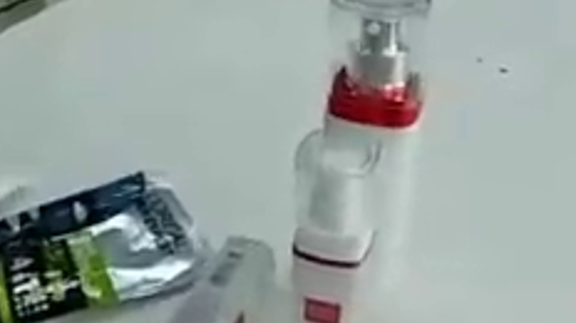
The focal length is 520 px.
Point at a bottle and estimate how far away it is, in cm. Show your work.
Location: (333, 239)
Endpoints: (295, 256), (369, 258)
Apparent span = sqrt((369 - 295)**2 + (258 - 256)**2) = 74 px
True span ~ 2.8 cm
Distance = focal length * true span / apparent span = 520 * 2.8 / 74 = 19.7 cm
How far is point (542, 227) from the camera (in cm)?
31.7
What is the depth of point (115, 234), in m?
0.320
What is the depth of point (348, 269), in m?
0.189
